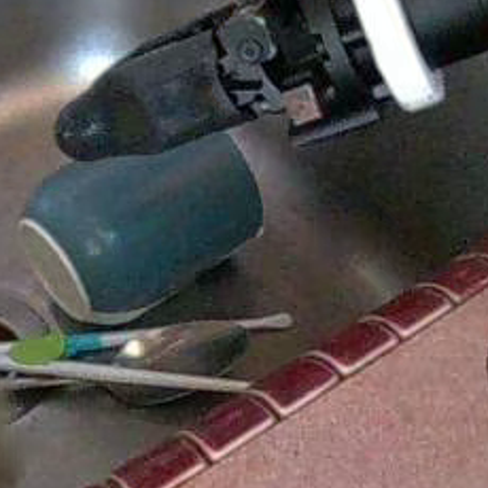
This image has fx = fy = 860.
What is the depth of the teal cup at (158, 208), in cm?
38.6
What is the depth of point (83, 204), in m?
0.369
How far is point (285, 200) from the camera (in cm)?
43.3
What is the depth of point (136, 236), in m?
0.368
